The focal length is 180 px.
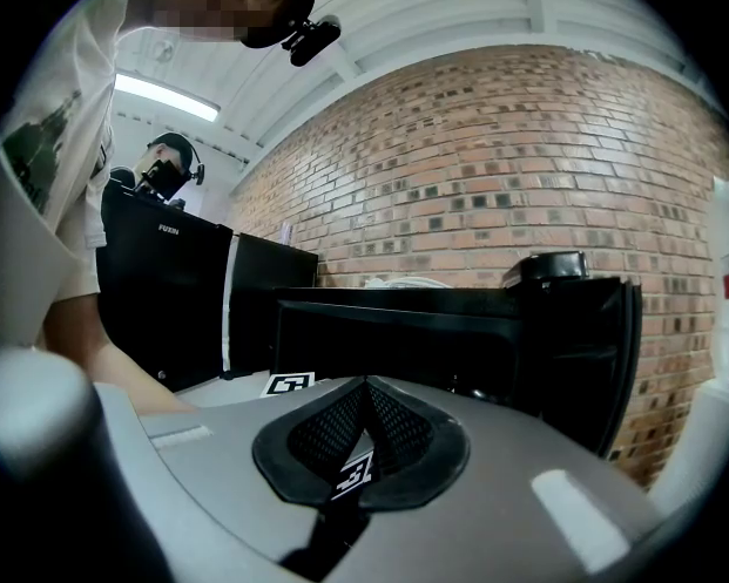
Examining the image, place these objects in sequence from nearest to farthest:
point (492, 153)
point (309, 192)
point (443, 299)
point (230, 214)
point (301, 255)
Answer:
1. point (443, 299)
2. point (492, 153)
3. point (301, 255)
4. point (309, 192)
5. point (230, 214)

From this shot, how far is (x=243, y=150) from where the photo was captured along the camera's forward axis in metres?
1.74

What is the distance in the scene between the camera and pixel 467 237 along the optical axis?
0.46 metres

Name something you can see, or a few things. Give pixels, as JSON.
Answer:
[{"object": "fridge", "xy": [398, 327]}]

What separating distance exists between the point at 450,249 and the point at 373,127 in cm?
73.8

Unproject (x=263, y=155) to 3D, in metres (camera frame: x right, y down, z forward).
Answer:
(-1.105, -1.496, 1.502)

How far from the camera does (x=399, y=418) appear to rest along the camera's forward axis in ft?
0.26

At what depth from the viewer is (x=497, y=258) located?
0.42 m

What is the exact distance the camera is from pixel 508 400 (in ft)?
0.32

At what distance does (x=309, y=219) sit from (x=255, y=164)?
1660 mm

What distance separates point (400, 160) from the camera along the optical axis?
1.956 feet

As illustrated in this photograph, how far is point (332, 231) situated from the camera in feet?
2.50

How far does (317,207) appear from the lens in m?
0.84

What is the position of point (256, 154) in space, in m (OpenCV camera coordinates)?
(-1.405, -1.793, 1.750)

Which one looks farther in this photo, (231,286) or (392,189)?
(392,189)

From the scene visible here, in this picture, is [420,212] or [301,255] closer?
[420,212]

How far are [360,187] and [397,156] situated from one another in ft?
0.65

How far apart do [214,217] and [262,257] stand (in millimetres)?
2466
